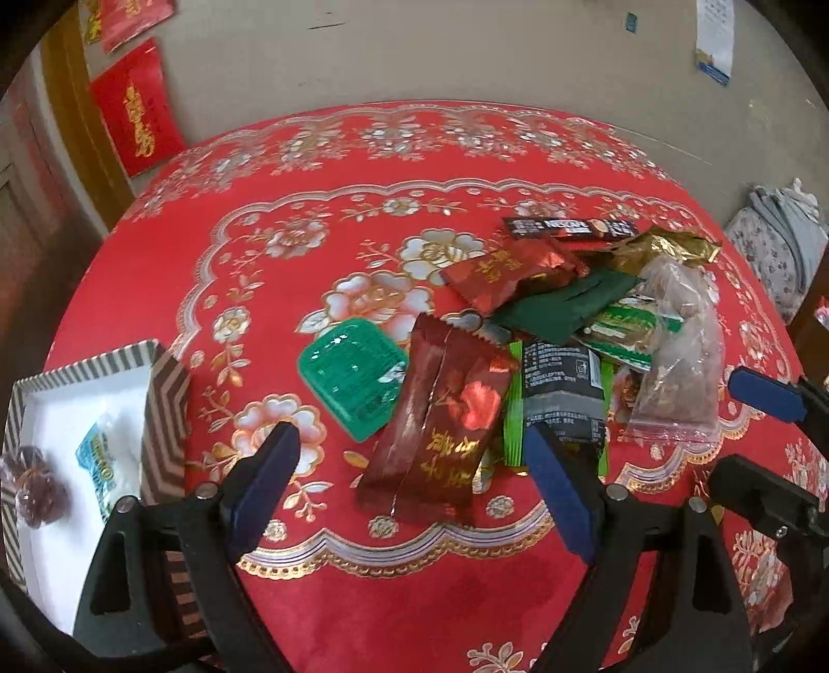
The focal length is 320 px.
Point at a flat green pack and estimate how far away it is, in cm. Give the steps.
Location: (352, 377)
Endpoints: (324, 404), (394, 342)
Span in pixels = sqrt((394 - 324)^2 + (404 - 342)^2) = 94 px
Actual span ≈ 4.3 cm
Distance = focal length * actual span / span in pixels = 320 * 4.3 / 94 = 14.6 cm
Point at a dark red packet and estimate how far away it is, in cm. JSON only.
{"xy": [441, 424], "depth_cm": 11.3}
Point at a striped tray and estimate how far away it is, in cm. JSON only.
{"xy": [166, 404], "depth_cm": 11.9}
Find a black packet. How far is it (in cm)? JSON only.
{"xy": [561, 393], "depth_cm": 11.9}
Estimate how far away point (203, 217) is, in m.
0.242
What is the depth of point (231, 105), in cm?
36.1
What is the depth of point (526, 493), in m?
0.126
